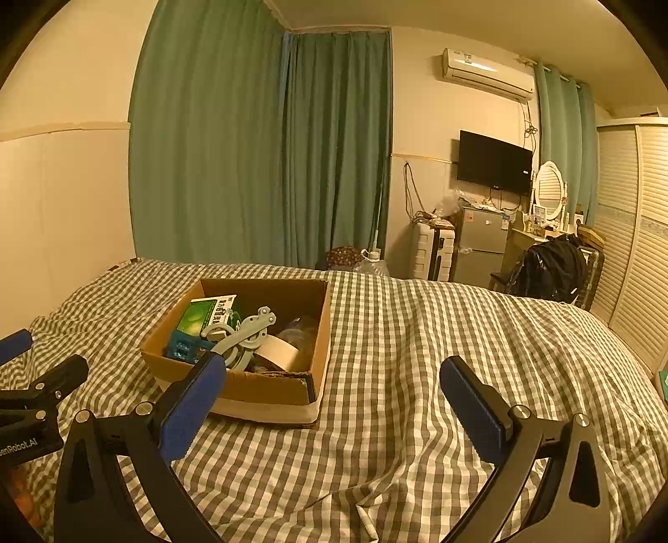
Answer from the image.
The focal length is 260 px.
Need depth of the spot at pixel <372, 70> from the camera.
A) 66 inches B) 95 inches C) 137 inches
A
What's the camera's distance to the spot at pixel <289, 408>?
A) 10 inches B) 21 inches
A
Are the camera and the spot at pixel <467, 352> separated by more than 20 inches?
A) No B) Yes
A
